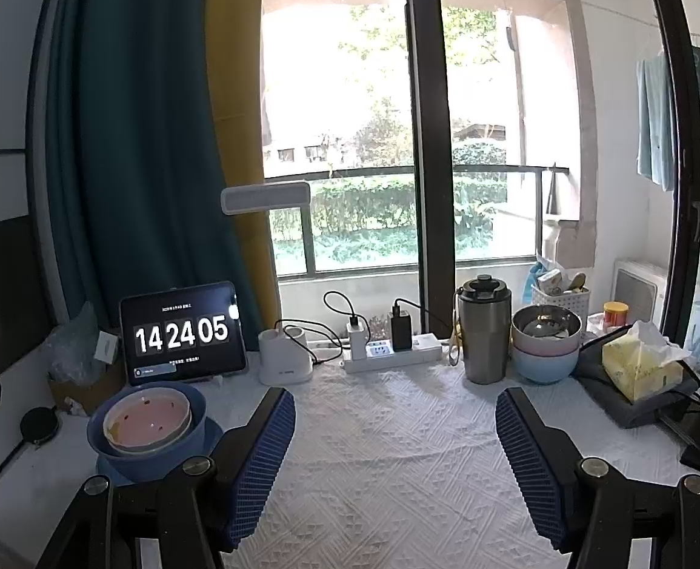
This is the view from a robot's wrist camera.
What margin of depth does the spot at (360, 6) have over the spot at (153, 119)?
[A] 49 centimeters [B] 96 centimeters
B
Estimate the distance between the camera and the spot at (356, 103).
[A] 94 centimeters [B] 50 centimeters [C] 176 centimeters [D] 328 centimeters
C
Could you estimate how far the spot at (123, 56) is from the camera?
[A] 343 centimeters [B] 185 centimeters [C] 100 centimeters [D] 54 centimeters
D
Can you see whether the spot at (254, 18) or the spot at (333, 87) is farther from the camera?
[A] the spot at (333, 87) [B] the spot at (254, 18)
A
